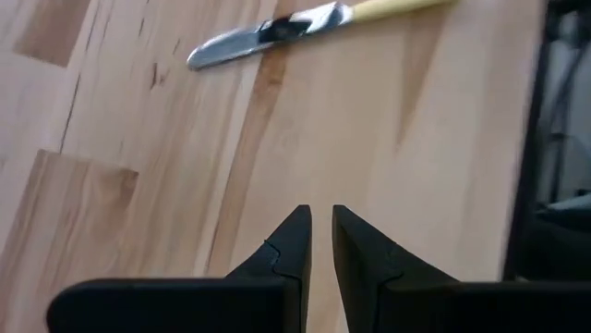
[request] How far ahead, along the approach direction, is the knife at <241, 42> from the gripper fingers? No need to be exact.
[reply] The knife at <241, 42> is 3in ahead.
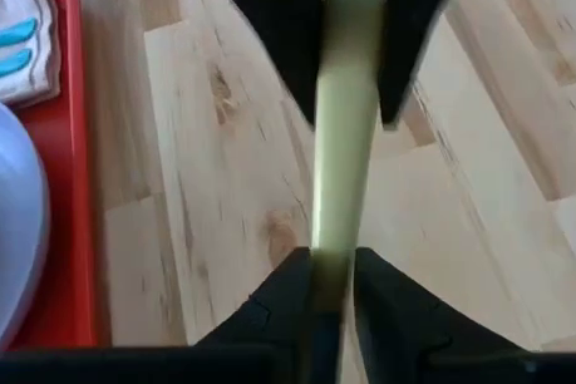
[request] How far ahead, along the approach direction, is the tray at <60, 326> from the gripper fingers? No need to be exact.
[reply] The tray at <60, 326> is 4in ahead.
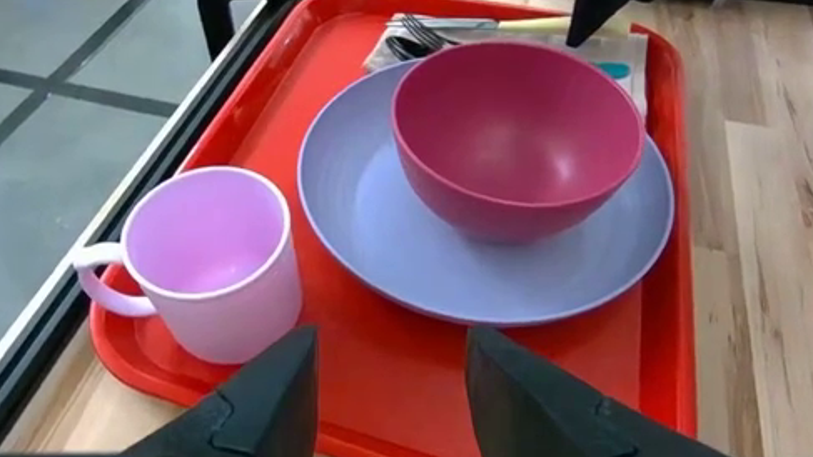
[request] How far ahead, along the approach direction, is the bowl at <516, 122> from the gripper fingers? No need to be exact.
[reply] The bowl at <516, 122> is 12in ahead.
